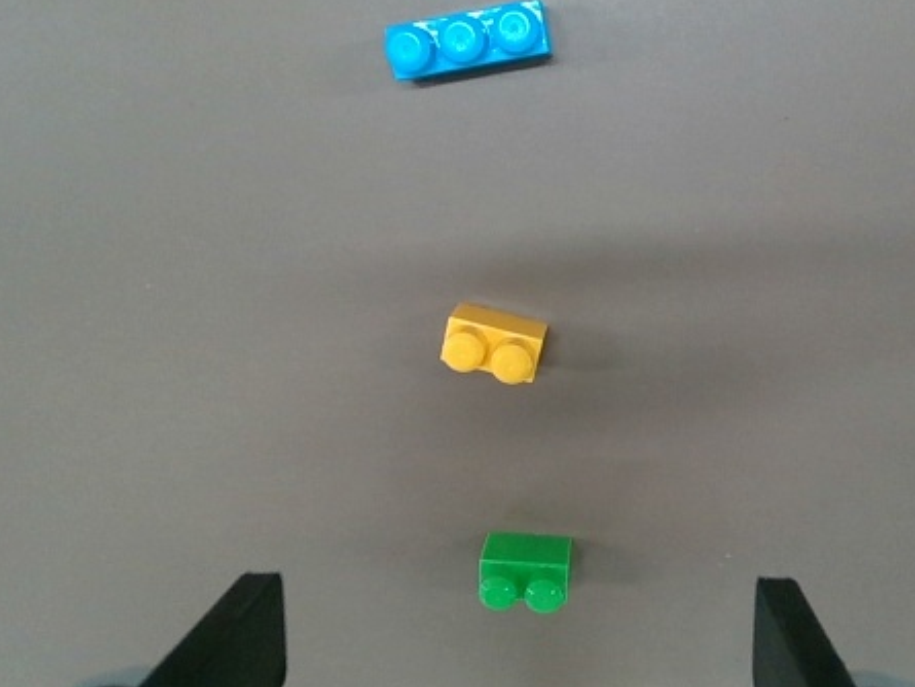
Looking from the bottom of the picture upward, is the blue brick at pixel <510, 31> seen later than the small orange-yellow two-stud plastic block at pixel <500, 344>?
Yes.

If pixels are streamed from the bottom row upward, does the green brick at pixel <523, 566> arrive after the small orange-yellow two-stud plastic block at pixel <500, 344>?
No.

